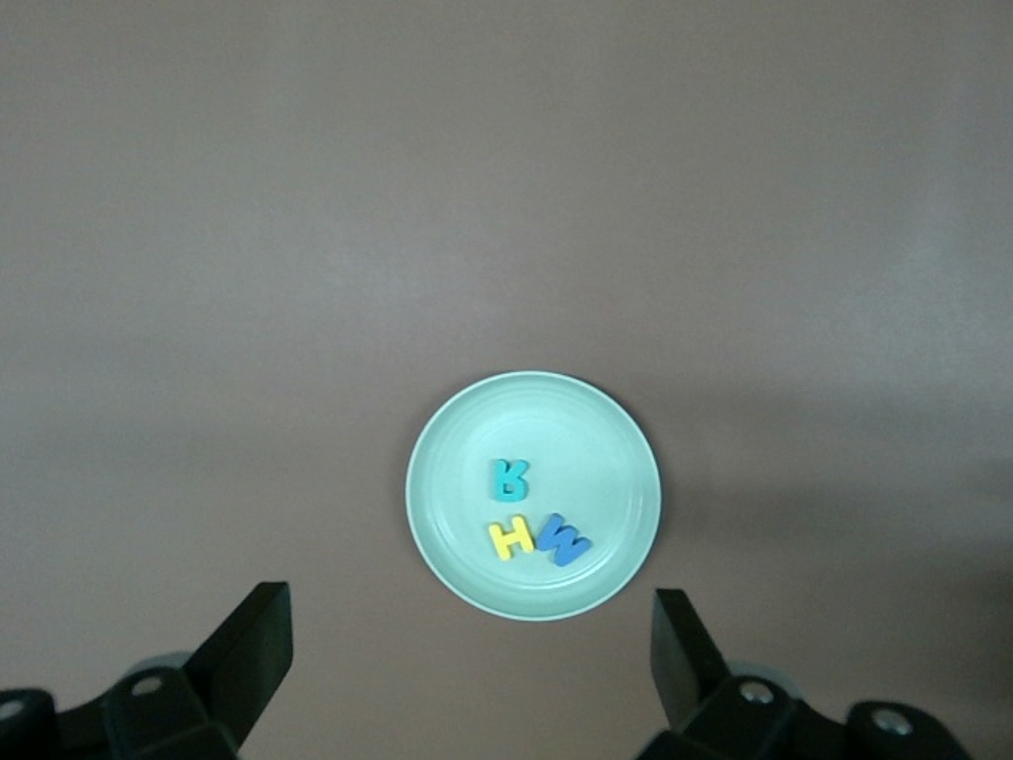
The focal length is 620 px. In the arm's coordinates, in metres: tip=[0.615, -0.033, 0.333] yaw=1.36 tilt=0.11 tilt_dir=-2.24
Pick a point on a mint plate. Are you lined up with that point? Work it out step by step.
Mint plate: pixel (602, 459)
Where the gripper would land: (539, 446)
Offset right in the image ≈ 0.049 m
Offset up in the image ≈ -0.011 m
Image right, in the arm's axes = (cos(yaw), sin(yaw)) = (cos(1.36), sin(1.36)) = (0.209, 0.978)
Image up, in the arm's axes = (-sin(yaw), cos(yaw)) = (-0.978, 0.209)
Move = offset right × image right + offset up × image up = 0.049 × (0.209, 0.978) + (-0.011) × (-0.978, 0.209) = (0.021, 0.046) m
Goal = tip + move = (0.615, -0.033) + (0.021, 0.046) = (0.636, 0.013) m
Distance to move = √(0.021² + 0.046²) = 0.051 m
Lined up (within 0.02 m)? 0.051 ≥ 0.02, so no
